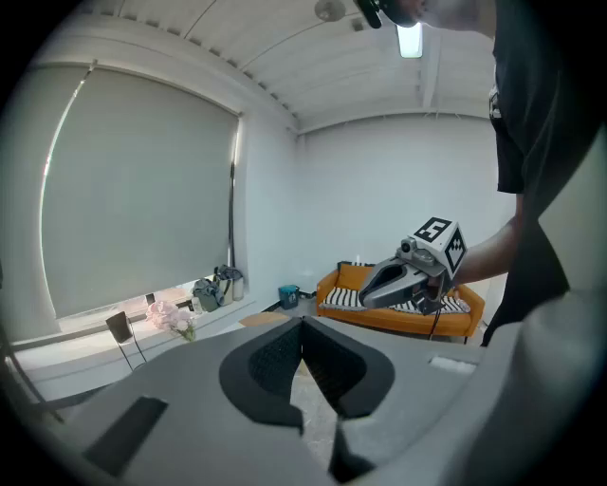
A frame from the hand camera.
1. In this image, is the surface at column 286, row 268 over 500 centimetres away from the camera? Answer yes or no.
No.
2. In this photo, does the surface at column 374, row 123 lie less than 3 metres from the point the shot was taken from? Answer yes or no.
Yes.
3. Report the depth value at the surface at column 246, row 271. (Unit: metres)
1.505 metres.
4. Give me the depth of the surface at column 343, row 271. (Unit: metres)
1.825 metres.
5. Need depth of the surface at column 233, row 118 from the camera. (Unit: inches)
54.1 inches.
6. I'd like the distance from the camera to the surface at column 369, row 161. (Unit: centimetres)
171.1 centimetres.
